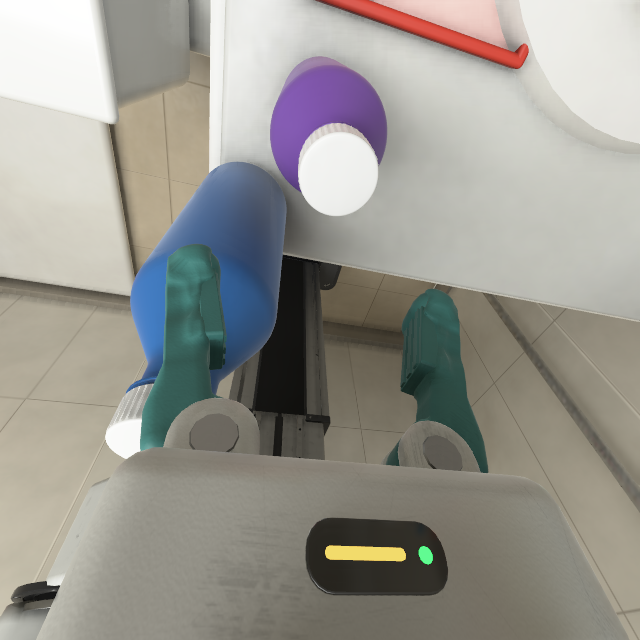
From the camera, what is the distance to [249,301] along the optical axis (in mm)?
160

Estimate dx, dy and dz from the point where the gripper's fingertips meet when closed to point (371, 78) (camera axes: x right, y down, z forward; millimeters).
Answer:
(40, -173, 118)

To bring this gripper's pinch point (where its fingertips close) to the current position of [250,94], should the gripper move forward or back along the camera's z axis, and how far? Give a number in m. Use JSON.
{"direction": "forward", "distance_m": 0.122}

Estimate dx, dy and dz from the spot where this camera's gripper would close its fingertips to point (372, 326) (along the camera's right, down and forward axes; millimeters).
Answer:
(289, 47, 1610)

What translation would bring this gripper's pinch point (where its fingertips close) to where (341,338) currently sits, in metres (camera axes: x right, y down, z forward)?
(0.113, 0.108, 1.521)

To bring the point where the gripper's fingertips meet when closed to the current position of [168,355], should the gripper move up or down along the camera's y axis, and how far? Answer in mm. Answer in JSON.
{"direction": "down", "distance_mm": 20}

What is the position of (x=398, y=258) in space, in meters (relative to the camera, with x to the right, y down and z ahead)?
(0.086, -0.068, 0.347)

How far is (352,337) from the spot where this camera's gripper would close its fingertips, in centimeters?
153.5

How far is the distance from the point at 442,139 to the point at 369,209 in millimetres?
83

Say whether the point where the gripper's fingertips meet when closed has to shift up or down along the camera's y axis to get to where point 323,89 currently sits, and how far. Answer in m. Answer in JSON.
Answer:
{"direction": "up", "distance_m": 0.087}

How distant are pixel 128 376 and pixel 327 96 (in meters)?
1.350

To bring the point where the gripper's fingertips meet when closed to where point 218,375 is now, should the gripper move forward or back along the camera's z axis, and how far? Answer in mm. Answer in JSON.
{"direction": "forward", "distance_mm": 24}

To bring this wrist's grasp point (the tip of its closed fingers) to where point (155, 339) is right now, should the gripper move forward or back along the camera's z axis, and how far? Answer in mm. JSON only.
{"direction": "forward", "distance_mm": 19}

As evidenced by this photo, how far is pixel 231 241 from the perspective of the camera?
17.1cm

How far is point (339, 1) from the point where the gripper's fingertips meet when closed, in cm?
21.2

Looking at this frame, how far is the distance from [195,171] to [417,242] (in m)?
1.116

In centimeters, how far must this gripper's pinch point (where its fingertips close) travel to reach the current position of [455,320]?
5.1

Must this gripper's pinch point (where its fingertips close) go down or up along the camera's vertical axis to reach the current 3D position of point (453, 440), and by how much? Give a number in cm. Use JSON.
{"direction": "down", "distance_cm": 4.0}

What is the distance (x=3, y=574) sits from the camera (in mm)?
756

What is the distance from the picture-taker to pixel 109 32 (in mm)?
353
